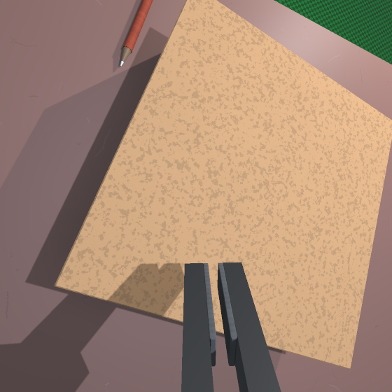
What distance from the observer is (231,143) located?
0.180m

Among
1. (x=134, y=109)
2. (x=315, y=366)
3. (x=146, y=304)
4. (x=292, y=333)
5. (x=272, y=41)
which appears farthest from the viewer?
(x=315, y=366)

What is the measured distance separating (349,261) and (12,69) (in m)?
0.316

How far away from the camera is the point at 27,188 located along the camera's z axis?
0.198m

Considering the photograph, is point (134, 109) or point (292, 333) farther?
point (134, 109)

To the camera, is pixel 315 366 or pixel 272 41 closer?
pixel 272 41

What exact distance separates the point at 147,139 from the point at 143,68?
119 millimetres

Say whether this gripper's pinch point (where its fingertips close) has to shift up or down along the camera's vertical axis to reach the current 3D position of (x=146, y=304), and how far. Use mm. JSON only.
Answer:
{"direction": "down", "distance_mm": 27}

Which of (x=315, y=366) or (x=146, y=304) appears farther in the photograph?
(x=315, y=366)

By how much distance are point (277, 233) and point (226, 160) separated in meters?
0.066

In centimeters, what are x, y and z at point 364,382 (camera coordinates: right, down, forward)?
(19.3, 21.3, 28.5)

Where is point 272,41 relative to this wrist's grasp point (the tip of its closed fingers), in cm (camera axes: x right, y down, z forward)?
(5.4, -16.3, 8.3)

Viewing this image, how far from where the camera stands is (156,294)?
15.1cm

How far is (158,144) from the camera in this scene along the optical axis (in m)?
0.162

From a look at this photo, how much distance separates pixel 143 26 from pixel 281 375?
374 mm

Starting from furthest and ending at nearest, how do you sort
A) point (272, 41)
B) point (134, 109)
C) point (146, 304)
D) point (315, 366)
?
point (315, 366) > point (134, 109) > point (272, 41) > point (146, 304)

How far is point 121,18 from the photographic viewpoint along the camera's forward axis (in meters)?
0.239

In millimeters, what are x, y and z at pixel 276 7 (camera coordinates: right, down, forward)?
(99, -230, 305)

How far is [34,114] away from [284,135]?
20.3cm

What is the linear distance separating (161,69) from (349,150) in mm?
171

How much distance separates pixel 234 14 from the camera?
194 mm

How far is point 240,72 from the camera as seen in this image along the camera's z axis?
0.190m

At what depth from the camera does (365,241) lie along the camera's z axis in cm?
21.2

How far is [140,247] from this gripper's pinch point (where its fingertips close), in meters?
0.053

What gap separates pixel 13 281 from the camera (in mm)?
188

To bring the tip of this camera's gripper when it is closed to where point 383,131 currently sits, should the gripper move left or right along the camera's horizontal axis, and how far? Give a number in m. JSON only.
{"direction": "right", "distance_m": 0.169}

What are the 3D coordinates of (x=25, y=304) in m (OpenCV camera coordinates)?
(-0.129, 0.082, 0.189)
